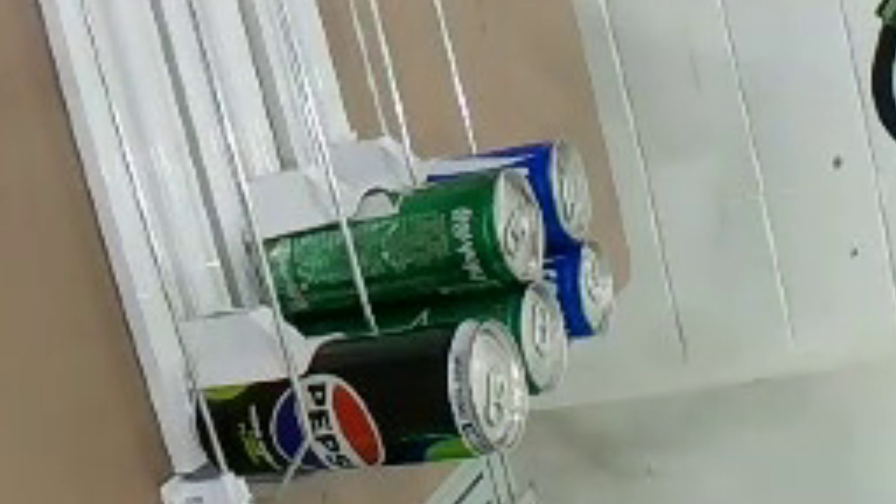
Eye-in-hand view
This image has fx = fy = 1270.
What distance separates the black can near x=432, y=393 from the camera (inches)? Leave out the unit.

19.1

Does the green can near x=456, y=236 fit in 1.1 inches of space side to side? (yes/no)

No

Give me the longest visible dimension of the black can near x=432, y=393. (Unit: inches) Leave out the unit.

5.5

